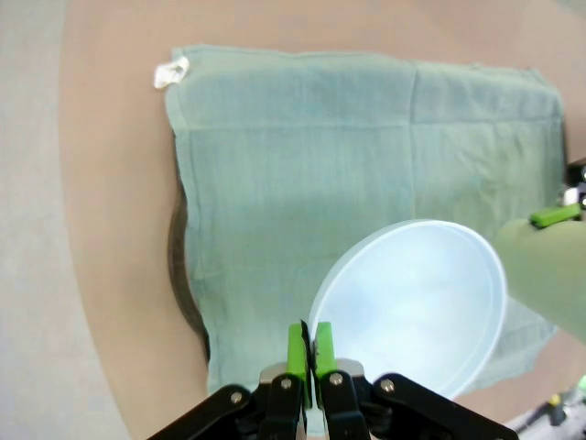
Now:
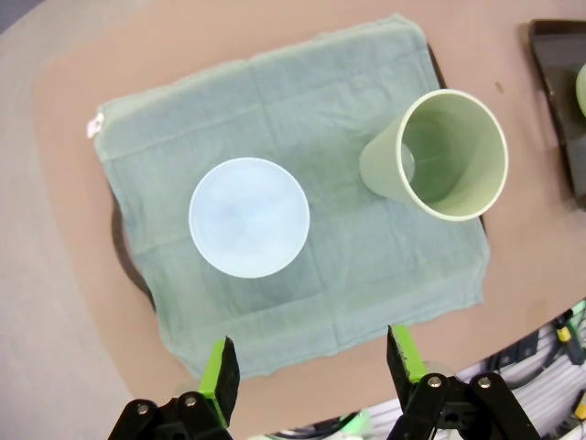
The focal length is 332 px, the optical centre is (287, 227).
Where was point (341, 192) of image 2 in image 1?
hidden
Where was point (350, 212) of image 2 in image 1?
hidden
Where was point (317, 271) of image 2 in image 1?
hidden
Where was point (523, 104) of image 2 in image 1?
out of view
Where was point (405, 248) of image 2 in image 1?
hidden
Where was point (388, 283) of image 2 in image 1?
hidden
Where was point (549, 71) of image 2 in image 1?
out of view
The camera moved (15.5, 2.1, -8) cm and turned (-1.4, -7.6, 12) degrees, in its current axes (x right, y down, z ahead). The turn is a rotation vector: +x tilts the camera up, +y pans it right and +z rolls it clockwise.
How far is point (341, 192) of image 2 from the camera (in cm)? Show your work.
Same point in image 1: hidden, so can't triangulate
Estimated depth ≈ 36.1 cm
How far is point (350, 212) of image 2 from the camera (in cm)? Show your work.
Same point in image 1: hidden, so can't triangulate
Estimated depth ≈ 36.4 cm
